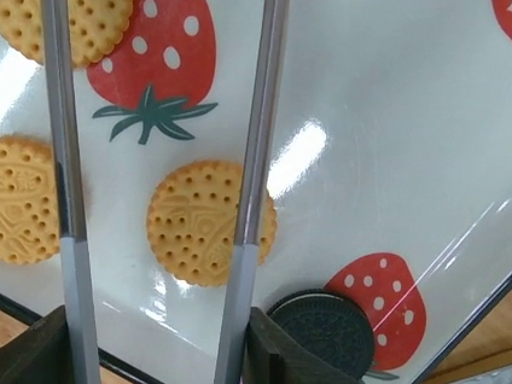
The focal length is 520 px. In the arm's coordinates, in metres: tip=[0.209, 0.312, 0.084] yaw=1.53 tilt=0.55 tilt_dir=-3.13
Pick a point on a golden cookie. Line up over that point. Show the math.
Golden cookie: at (193, 205)
Going straight down, the gripper lands at: (168, 259)
Error right in the image ≈ 0.009 m
Error up in the image ≈ 0.021 m
Image right, in the arm's axes = (cos(yaw), sin(yaw)) = (cos(1.53), sin(1.53)) = (0.041, 0.999)
Image up, in the arm's axes = (-sin(yaw), cos(yaw)) = (-0.999, 0.041)
Move = error right * image right + error up * image up = 0.009 * (0.041, 0.999) + 0.021 * (-0.999, 0.041) = (-0.021, 0.010) m
Goal = tip + move = (0.209, 0.312) + (-0.021, 0.010) = (0.188, 0.322) m
Length of the move = sqrt((-0.021)^2 + 0.010^2) = 0.023 m
Lined up before the move (within 0.02 m)? 0.023 >= 0.02, so no
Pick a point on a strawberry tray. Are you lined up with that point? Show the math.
Strawberry tray: at (484, 81)
Going straight down, the gripper lands at: (168, 259)
Error right in the image ≈ 0.110 m
Error up in the image ≈ 0.065 m
Image right, in the arm's axes = (cos(yaw), sin(yaw)) = (cos(1.53), sin(1.53)) = (0.041, 0.999)
Image up, in the arm's axes = (-sin(yaw), cos(yaw)) = (-0.999, 0.041)
Move = error right * image right + error up * image up = 0.110 * (0.041, 0.999) + 0.065 * (-0.999, 0.041) = (-0.060, 0.113) m
Goal = tip + move = (0.209, 0.312) + (-0.060, 0.113) = (0.149, 0.425) m
Length of the move = sqrt((-0.060)^2 + 0.113^2) = 0.128 m
Lined up (within 0.02 m)? 0.128 >= 0.02, so no
